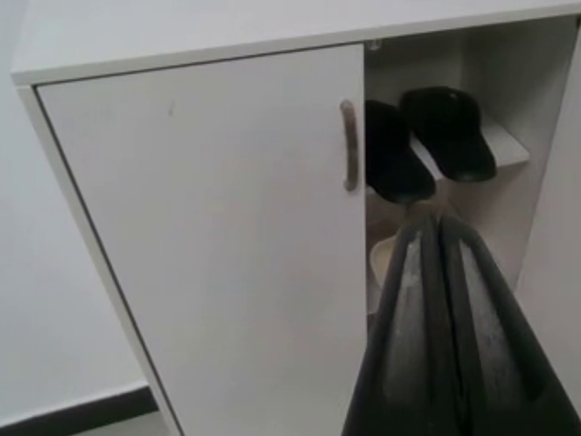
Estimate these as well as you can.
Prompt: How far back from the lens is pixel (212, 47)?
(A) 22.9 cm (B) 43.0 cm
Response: (B) 43.0 cm

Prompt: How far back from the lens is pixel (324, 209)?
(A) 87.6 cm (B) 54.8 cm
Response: (B) 54.8 cm

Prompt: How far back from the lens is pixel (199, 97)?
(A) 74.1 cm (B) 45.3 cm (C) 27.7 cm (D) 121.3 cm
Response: (B) 45.3 cm

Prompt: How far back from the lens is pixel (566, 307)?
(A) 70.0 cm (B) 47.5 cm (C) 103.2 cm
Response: (A) 70.0 cm

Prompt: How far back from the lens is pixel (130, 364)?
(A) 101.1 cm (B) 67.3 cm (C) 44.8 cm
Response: (A) 101.1 cm

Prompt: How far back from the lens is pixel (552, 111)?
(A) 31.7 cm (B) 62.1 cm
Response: (B) 62.1 cm

